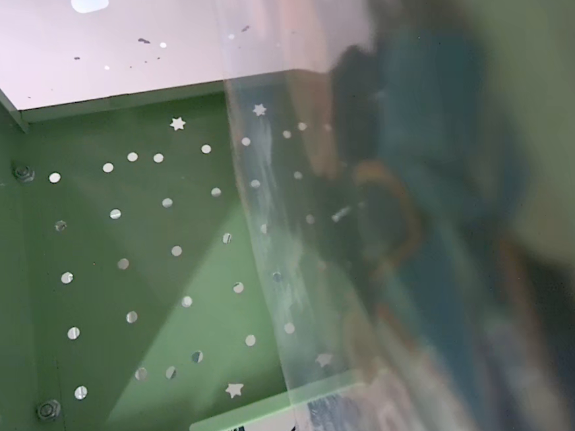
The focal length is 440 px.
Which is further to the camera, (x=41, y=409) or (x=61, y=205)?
(x=61, y=205)

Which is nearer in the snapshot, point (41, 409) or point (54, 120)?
point (41, 409)

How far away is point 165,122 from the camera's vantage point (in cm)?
30.4

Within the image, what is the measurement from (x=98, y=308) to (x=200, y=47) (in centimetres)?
32.0

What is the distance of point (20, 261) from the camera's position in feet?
0.872

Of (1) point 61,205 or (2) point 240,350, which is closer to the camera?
(2) point 240,350

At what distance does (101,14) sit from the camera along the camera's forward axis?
440 millimetres

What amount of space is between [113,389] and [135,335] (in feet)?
0.091

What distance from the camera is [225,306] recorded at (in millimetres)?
263

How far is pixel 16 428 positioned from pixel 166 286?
9.4cm

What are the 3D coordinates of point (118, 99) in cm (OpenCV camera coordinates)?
(-10.7, -7.0, 30.3)

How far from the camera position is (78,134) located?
296 mm

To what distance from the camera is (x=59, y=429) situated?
23.6 centimetres

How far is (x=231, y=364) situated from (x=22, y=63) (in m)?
0.380

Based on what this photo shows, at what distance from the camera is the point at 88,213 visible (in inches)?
10.97

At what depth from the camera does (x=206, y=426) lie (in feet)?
0.759

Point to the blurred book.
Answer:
(457, 250)

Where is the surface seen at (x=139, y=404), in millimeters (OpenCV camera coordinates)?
(-76, 94, 242)
